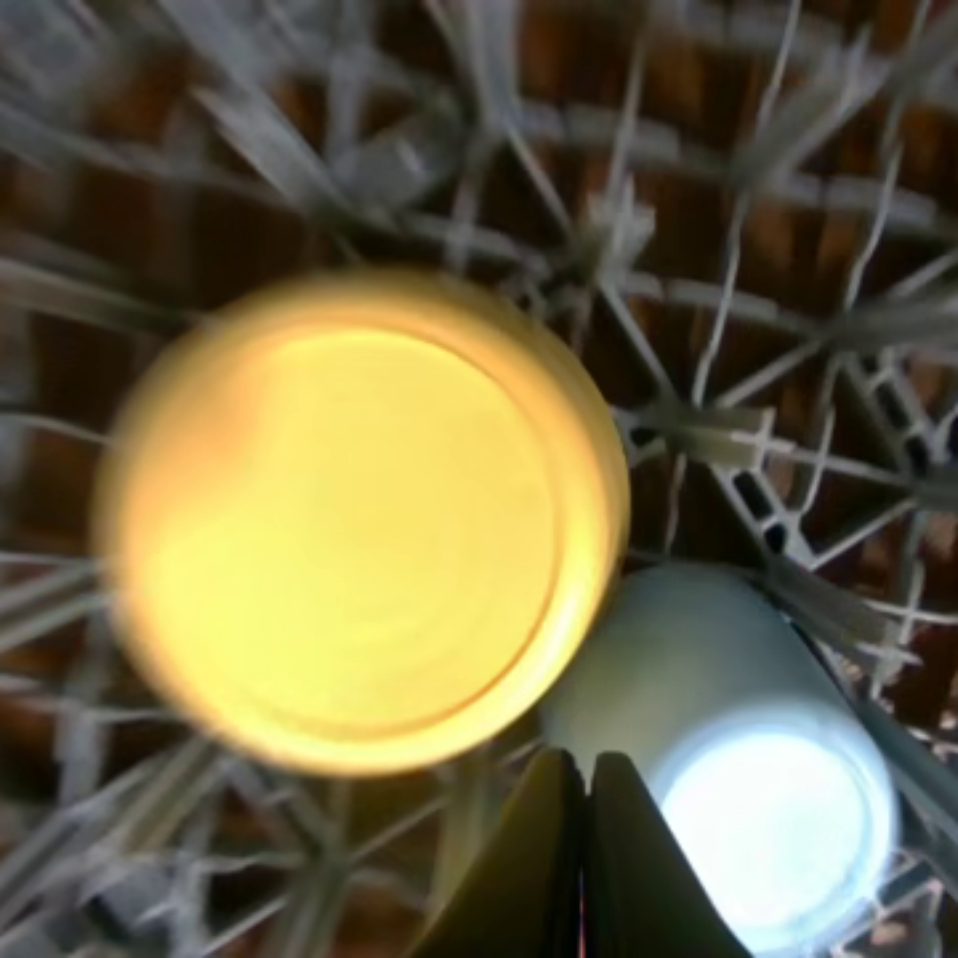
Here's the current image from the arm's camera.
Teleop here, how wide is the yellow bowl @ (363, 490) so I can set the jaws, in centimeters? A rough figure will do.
10
